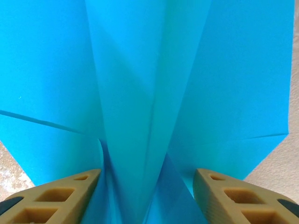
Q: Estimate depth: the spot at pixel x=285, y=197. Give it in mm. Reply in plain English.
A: It's about 65 millimetres away.
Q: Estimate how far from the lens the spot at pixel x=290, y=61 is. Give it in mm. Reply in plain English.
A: It's about 80 millimetres away.
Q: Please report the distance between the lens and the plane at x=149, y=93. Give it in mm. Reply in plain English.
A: Estimated at 75 millimetres.
